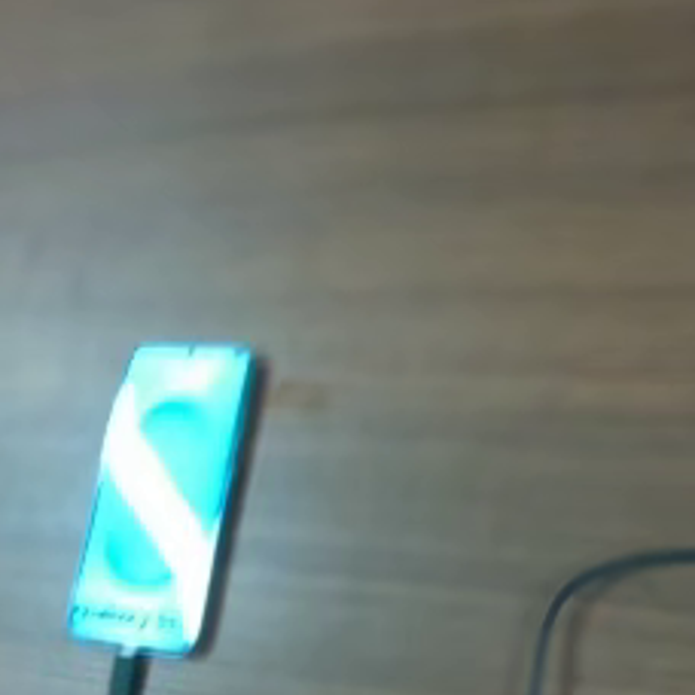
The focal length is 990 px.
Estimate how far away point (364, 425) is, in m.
0.449
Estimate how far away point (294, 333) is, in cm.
47.4
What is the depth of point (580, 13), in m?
0.478
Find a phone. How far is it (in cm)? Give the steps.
Location: (184, 400)
Opposite edges: (133, 649), (197, 345)
Size in the image = √((197 − 133)² + (649 − 345)²) = 311 px
Actual size ≈ 14.7 cm
Depth = focal length × actual size ÷ size in the image = 990 × 14.7 ÷ 311 = 46.8 cm
